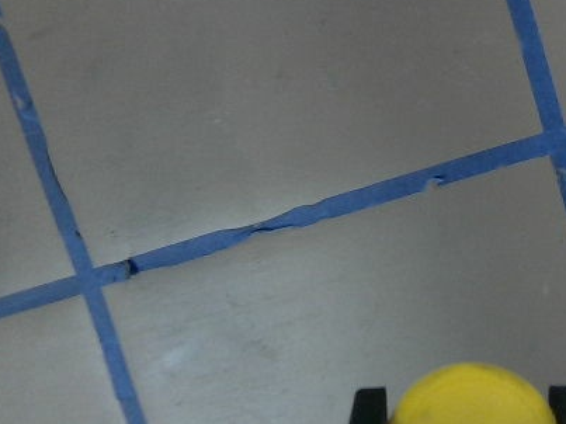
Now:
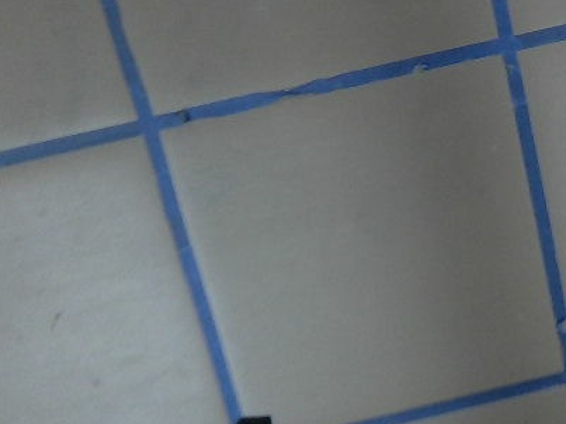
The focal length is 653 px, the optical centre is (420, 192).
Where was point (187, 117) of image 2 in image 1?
[134, 268]
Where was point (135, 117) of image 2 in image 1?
[72, 271]
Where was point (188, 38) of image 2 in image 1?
[128, 166]
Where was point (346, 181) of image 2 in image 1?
[344, 343]
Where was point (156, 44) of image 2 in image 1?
[90, 177]
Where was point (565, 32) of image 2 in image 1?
out of view
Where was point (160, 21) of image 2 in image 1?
[93, 148]
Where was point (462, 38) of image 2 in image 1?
[491, 137]
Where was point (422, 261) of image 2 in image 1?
out of view
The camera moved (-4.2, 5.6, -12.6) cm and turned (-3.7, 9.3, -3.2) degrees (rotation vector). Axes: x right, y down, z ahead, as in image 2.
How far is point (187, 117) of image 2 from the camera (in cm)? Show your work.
In image 1: (134, 268)
Lens distortion: small
With the camera's turn undone = (134, 268) rotated by (3.7, -9.3, 3.2) degrees = (-4, 210)
Shift in x = -4 - 187 = -191 px
Pixels from centre = -4 - 420 = -424 px
Depth = (focal length × move right - pixels from centre × move ahead) / shift = (653 × (-4.2) - (-424) × (-12.6)) / (-191) = (-2742.6 - 5342.4) / (-191) = -8085 / (-191) = 42.3 cm
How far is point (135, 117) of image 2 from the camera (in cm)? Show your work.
In image 1: (72, 271)
Lens distortion: small
With the camera's turn undone = (72, 271) rotated by (3.7, -9.3, 3.2) degrees = (-79, 210)
Shift in x = -79 - 135 = -214 px
Pixels from centre = -79 - 420 = -499 px
Depth = (focal length × move right - pixels from centre × move ahead) / shift = (653 × (-4.2) - (-499) × (-12.6)) / (-214) = (-2742.6 - 6287.4) / (-214) = -9030 / (-214) = 42.2 cm
